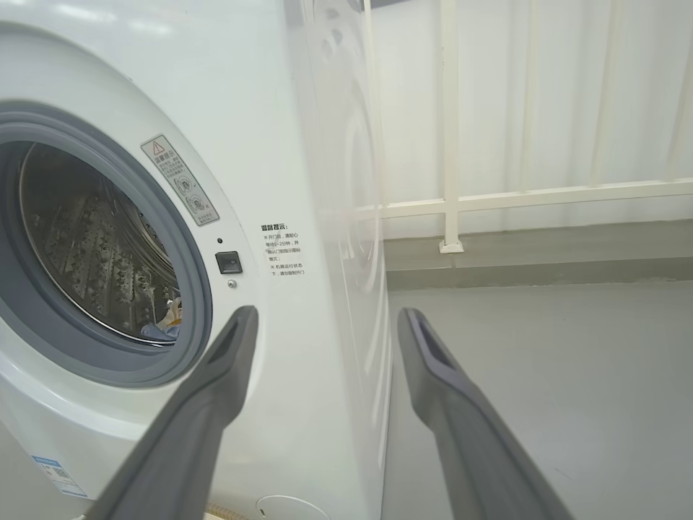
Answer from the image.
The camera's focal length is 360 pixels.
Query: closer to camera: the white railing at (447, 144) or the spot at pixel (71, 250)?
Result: spot at pixel (71, 250)
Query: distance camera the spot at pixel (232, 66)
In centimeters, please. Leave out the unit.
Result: 22.3
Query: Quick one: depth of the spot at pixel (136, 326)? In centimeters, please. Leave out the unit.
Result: 53.7
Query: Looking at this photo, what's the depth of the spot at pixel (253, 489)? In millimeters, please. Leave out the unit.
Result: 433
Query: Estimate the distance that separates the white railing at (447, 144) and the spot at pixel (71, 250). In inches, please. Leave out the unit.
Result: 35.2
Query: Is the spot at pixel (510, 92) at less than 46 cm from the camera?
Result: no
